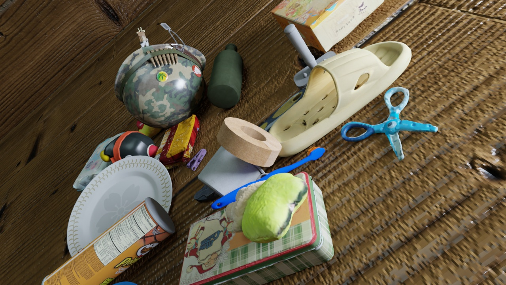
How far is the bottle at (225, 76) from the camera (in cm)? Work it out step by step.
Edge pixels: (233, 43), (220, 108)
Actual size ≈ 15.2 cm
Size in pixels = √((233 − 220)² + (108 − 43)²) = 66 px
Focal length ≈ 360 px
Depth = focal length × actual size ÷ size in pixels = 360 × 15.2 ÷ 66 = 82.9 cm
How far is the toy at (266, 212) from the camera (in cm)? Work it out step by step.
Edge pixels: (288, 173), (250, 240)
Actual size ≈ 9.3 cm
Size in pixels = √((288 − 250)² + (240 − 173)²) = 77 px
Depth = focal length × actual size ÷ size in pixels = 360 × 9.3 ÷ 77 = 43.5 cm
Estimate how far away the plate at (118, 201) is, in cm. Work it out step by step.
Edge pixels: (67, 226), (170, 178)
Actual size ≈ 22.7 cm
Size in pixels = √((170 − 67)² + (226 − 178)²) = 114 px
Depth = focal length × actual size ÷ size in pixels = 360 × 22.7 ÷ 114 = 71.7 cm
